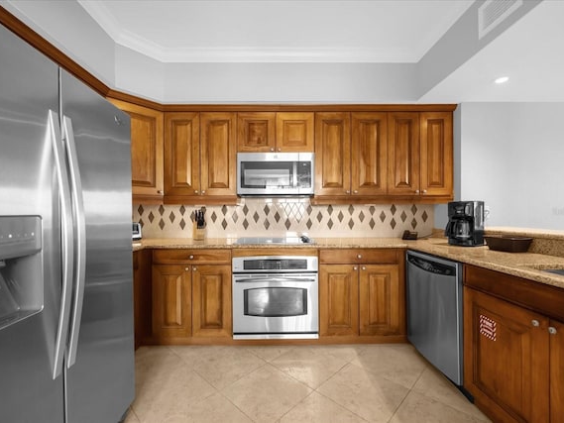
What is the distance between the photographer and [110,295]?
137cm

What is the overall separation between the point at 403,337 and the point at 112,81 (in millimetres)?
3484

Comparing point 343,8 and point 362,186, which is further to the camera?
point 362,186

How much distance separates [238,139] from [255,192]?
0.57 metres

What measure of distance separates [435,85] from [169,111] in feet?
8.15

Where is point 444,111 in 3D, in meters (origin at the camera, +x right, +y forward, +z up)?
(1.64, 2.90, 1.01)

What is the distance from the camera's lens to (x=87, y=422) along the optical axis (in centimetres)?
120

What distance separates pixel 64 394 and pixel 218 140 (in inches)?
89.2

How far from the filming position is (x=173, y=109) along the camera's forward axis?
2766 mm

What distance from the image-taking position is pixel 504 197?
2890mm

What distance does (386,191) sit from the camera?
2.90 metres

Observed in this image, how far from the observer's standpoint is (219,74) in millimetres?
2743

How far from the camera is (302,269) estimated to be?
8.33 feet

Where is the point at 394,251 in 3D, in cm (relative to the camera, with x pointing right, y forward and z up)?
(102, 259, -36)

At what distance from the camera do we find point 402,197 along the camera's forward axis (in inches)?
115

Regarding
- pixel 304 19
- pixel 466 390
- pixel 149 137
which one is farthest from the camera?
pixel 149 137

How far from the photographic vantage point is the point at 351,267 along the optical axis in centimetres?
257

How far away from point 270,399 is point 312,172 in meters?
1.93

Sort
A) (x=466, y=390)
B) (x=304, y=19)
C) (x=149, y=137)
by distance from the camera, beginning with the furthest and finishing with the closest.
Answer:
(x=149, y=137) > (x=304, y=19) > (x=466, y=390)

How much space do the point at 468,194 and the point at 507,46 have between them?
1381 millimetres

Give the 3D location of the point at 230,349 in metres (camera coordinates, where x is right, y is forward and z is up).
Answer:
(-0.46, 2.48, -1.22)

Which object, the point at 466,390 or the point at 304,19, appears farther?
the point at 304,19

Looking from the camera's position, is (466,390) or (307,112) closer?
(466,390)
